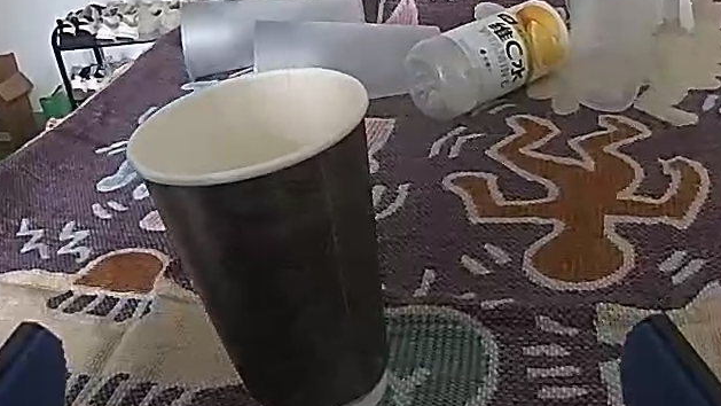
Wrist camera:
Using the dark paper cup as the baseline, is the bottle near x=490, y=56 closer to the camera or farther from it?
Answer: farther
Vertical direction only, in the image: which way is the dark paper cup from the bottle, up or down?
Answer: down
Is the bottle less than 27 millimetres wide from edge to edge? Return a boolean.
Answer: False
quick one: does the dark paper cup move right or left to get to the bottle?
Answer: right
